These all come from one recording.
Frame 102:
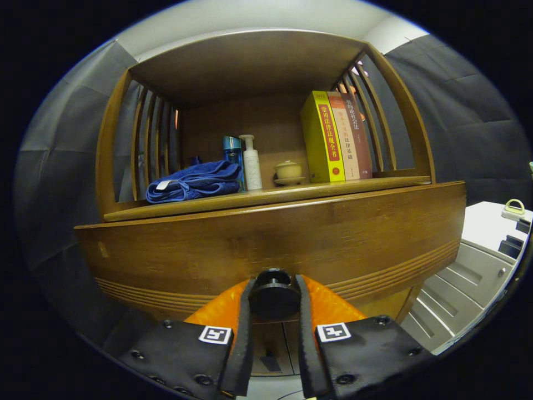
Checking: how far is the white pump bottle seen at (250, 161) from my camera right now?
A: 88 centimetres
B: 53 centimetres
B
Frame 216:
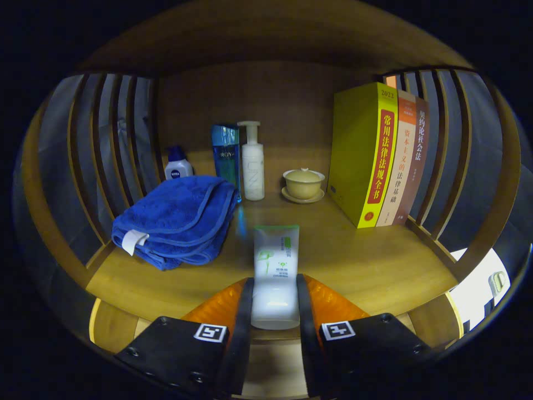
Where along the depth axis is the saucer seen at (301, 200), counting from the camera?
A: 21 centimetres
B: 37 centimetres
B
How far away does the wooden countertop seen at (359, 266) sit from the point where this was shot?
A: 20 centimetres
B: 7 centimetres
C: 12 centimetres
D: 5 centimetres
A
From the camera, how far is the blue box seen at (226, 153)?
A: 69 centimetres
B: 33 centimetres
B
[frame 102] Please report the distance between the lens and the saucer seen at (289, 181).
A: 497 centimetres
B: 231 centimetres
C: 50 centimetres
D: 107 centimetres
C
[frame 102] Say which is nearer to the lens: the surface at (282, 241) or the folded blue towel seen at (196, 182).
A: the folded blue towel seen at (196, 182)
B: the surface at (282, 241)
B
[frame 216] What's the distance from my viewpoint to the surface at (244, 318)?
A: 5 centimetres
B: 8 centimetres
B
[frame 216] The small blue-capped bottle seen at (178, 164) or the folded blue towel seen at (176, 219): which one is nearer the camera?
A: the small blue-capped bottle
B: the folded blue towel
B
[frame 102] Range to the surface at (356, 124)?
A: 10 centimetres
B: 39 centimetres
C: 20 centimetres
B
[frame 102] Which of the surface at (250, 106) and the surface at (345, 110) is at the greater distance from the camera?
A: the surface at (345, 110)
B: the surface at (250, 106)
B
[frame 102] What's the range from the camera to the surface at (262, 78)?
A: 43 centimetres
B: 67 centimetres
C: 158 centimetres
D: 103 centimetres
A
